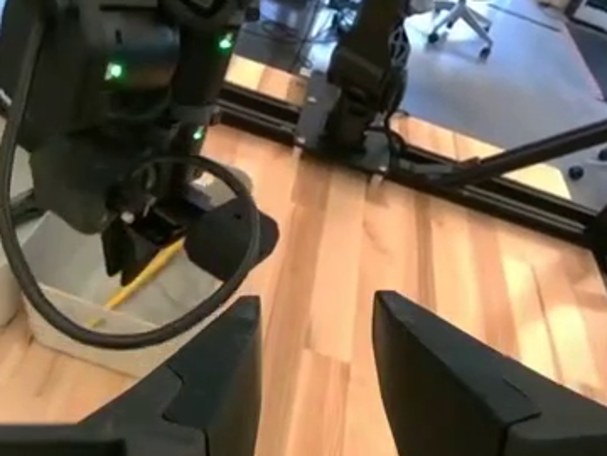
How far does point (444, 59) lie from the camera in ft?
10.881

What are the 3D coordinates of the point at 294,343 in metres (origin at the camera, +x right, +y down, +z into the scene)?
(-0.009, 0.102, 0.483)

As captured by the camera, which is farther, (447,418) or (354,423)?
(354,423)

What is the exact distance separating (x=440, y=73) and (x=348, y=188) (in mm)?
2716

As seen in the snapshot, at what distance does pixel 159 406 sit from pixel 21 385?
37.7 centimetres

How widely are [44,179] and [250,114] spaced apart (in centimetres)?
43.8

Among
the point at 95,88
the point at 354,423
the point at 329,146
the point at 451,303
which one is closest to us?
the point at 95,88

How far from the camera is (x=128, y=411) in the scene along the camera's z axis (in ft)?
0.200

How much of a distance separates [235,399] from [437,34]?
12.430 feet

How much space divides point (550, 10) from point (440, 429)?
533.7cm

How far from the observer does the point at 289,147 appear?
0.694 meters

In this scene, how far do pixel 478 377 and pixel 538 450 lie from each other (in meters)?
0.017

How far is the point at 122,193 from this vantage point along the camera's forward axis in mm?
290

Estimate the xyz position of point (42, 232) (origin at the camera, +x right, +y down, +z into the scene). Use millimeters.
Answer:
(-190, 3, 386)

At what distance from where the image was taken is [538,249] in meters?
0.710

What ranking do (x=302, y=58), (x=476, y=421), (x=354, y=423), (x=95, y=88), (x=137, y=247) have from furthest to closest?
(x=302, y=58), (x=354, y=423), (x=137, y=247), (x=95, y=88), (x=476, y=421)

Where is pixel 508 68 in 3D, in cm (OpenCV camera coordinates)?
(128.9, -100.9, 352.9)

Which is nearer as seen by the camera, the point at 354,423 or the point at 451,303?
the point at 354,423

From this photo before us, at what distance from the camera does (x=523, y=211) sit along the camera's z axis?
73.2 centimetres

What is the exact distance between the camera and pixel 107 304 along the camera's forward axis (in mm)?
438

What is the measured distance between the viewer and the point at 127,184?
28.8 cm

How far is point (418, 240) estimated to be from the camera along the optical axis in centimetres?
64.4

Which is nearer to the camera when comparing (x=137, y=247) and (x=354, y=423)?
(x=137, y=247)
